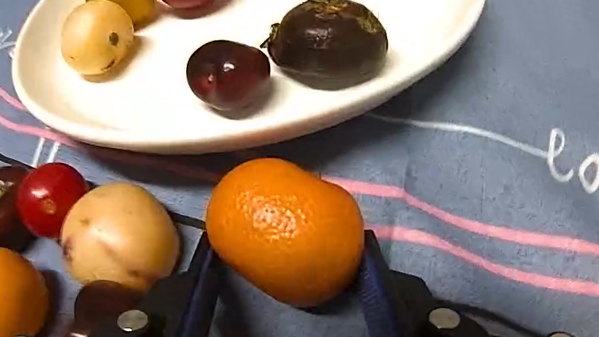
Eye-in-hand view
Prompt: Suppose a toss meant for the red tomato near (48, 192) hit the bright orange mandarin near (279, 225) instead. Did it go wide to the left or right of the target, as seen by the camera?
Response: right

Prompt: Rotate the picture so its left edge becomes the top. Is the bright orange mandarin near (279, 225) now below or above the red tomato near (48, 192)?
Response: below

